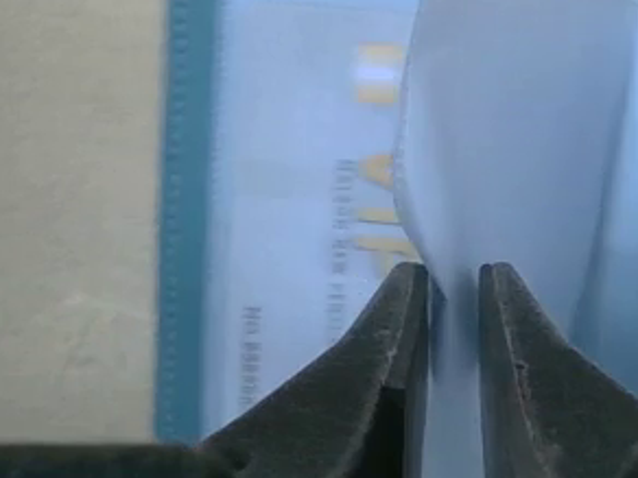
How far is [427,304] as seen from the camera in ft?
0.486

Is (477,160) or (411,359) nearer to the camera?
(411,359)

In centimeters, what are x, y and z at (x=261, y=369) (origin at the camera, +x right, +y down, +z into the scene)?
(-1.1, 2.6, 19.6)

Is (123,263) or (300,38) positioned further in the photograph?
(123,263)

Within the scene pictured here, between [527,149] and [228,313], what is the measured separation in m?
0.069

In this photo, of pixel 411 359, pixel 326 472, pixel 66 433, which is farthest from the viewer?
pixel 66 433

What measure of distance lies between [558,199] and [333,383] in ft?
0.282

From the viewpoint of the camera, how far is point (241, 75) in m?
0.185

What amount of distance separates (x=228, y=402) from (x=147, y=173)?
50mm

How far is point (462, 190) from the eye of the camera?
16.6 centimetres

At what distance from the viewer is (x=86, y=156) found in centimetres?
20.3

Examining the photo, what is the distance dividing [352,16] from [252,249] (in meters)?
0.049

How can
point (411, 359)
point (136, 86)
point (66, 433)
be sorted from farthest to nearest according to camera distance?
point (66, 433)
point (136, 86)
point (411, 359)

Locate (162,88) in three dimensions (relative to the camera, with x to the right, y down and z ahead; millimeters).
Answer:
(-31, -30, 195)

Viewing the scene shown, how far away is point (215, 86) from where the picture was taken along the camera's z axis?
0.188 meters

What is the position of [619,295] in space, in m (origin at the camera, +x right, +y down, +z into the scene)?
(0.056, 0.011, 0.173)

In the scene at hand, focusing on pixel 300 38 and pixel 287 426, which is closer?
pixel 287 426

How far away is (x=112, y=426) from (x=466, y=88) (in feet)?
0.352

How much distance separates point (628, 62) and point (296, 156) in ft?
0.213

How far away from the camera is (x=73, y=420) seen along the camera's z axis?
0.709 feet

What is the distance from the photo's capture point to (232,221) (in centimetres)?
19.0

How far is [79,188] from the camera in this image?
205mm

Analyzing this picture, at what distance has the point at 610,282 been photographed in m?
0.173
